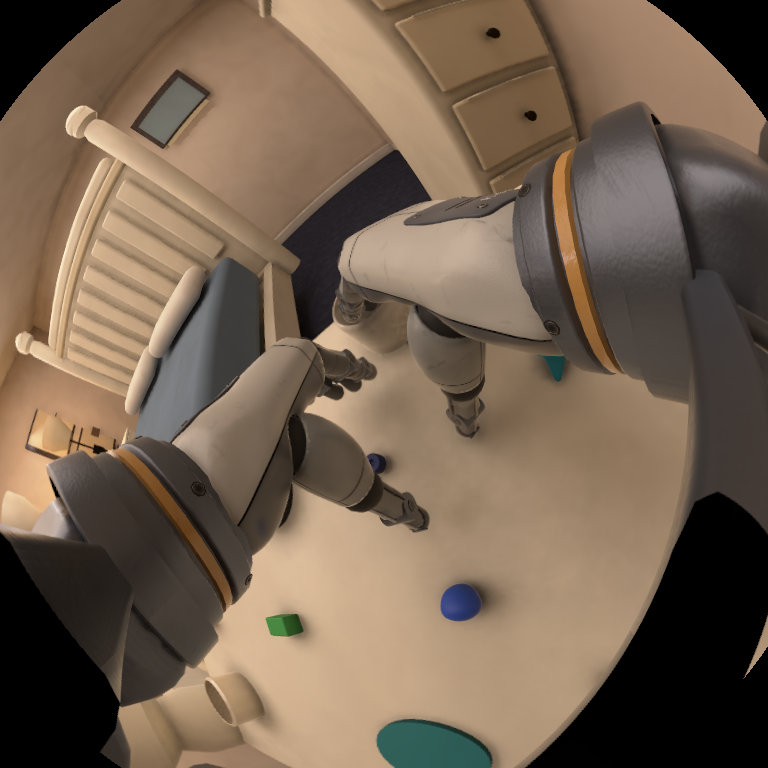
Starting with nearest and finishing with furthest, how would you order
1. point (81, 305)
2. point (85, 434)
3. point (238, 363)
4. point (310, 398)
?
point (310, 398) → point (238, 363) → point (81, 305) → point (85, 434)

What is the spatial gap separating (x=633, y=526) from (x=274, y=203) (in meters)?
3.240

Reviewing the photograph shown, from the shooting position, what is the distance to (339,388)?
0.228m

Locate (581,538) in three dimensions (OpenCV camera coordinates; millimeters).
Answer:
(120, 94, 122)

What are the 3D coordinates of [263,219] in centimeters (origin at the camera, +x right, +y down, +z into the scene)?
(-128.0, -174.7, 243.4)

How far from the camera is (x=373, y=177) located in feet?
6.961

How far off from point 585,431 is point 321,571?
0.801ft

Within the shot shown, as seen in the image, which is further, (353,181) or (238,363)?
(353,181)

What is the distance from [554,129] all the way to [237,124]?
270.1 cm

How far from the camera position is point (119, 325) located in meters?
1.443

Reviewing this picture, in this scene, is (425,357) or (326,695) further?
(326,695)

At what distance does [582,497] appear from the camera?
0.132m

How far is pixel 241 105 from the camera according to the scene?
1.381 meters

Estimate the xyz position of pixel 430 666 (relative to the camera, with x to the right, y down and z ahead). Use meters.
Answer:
(0.035, 0.212, 0.132)

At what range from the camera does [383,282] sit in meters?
0.094

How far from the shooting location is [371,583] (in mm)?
186

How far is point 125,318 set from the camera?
55.42 inches

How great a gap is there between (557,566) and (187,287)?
167.3cm

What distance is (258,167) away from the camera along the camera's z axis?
196.7 cm

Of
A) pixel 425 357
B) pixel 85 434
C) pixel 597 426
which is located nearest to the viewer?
pixel 425 357

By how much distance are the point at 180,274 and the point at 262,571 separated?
1.954m

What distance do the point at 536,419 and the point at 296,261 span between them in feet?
6.178

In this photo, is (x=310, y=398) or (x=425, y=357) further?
(x=310, y=398)
